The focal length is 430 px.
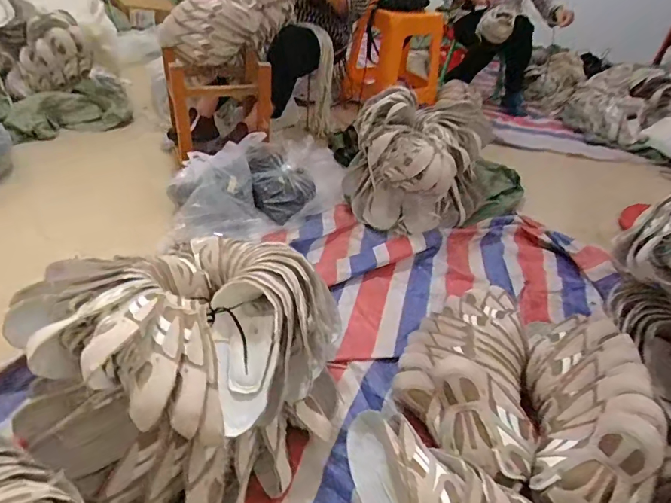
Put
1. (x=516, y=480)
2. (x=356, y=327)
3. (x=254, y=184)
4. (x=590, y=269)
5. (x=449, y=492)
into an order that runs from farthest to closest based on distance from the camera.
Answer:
(x=254, y=184), (x=590, y=269), (x=356, y=327), (x=516, y=480), (x=449, y=492)

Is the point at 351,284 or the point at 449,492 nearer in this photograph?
the point at 449,492

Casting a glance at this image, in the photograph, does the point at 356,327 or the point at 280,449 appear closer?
the point at 280,449

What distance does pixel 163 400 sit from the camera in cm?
58.8

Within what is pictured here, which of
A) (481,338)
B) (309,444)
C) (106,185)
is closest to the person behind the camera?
(309,444)

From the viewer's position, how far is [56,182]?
143.3 centimetres

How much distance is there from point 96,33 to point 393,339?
204.0 cm

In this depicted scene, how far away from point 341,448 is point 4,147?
55.51 inches

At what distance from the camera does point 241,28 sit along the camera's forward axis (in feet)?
4.46

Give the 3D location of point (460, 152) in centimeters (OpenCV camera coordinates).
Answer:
(36.1, -28.6, 124.0)

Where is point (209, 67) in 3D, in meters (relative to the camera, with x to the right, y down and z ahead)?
(-0.422, -0.618, 1.440)

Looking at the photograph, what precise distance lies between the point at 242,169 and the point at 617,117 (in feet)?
5.24

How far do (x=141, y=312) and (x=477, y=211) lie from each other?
102.8 cm

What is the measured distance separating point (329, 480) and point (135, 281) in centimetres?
49.5

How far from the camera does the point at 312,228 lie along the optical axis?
133.7 cm

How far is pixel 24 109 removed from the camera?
60.68 inches

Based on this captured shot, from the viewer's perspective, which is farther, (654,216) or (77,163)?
(77,163)

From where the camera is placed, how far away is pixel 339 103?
1.95 meters

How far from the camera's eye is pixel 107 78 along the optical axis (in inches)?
70.23

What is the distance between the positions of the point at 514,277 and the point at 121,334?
99.1 cm

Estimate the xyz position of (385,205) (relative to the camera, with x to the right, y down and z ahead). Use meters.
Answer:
(0.157, -0.144, 1.353)

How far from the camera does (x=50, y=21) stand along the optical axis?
156.5 centimetres

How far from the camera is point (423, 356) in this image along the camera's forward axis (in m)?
0.89
